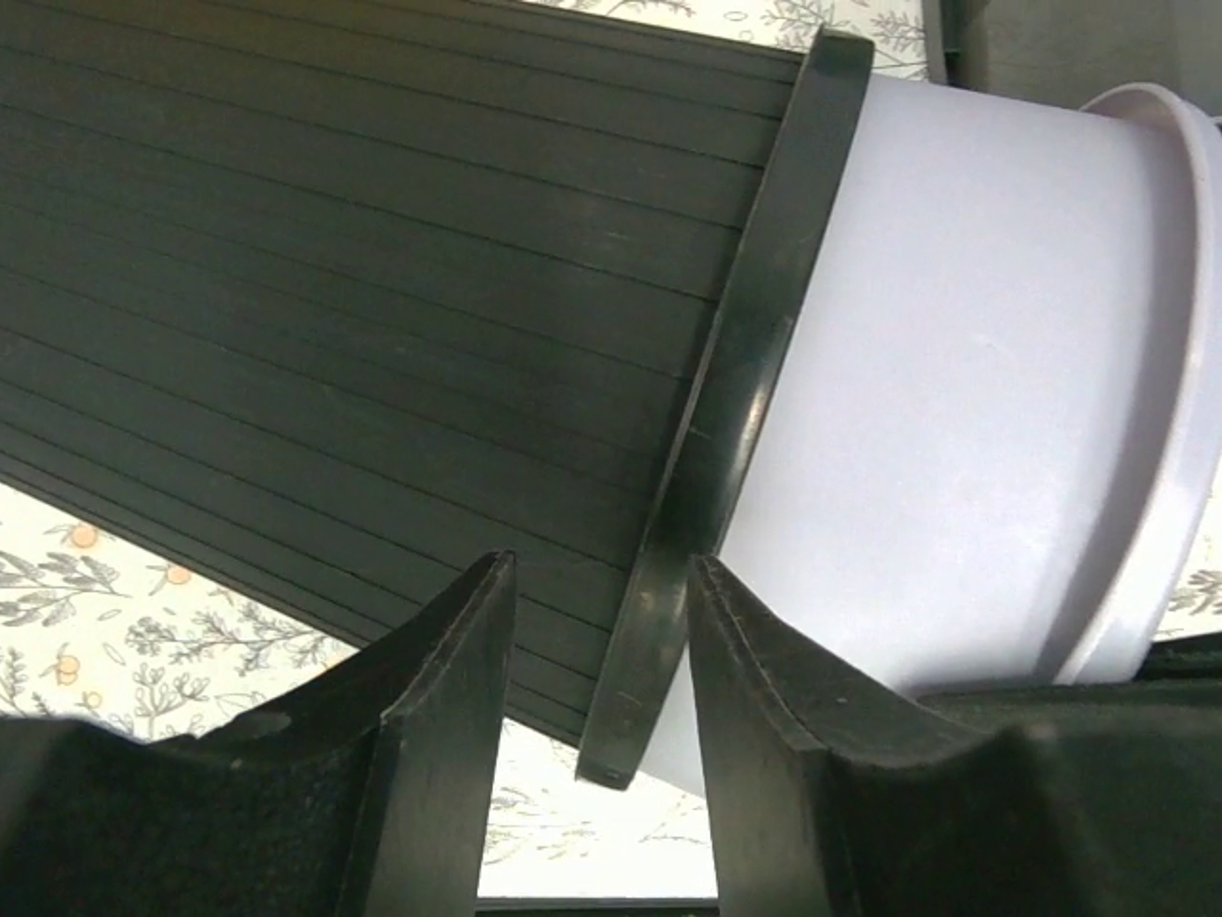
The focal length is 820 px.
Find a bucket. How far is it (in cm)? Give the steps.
Pixel: (990, 444)
Opposite edges: (802, 317), (1218, 450)
Apparent span = sqrt((1218 - 802)**2 + (450 - 317)**2) = 437 px
Physical span ~ 7.6 cm
Depth = focal length * physical span / apparent span = 820 * 7.6 / 437 = 14.3 cm
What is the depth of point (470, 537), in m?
0.198
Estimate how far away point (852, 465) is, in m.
0.160
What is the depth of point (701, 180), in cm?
18.4
